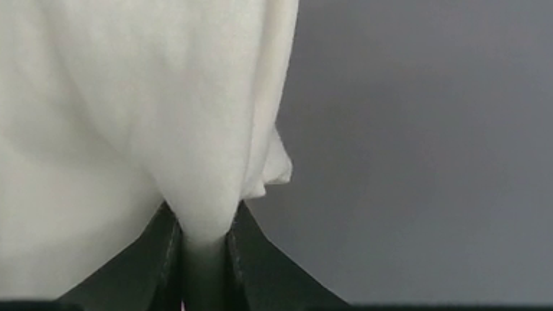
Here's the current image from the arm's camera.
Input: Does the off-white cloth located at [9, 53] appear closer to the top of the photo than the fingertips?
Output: Yes.
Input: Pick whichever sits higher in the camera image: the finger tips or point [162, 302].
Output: The finger tips are higher in the camera image.
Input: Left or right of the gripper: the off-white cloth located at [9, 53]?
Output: From what I can see, left.
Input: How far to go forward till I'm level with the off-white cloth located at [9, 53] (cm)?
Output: The off-white cloth located at [9, 53] is 4.1 cm ahead.
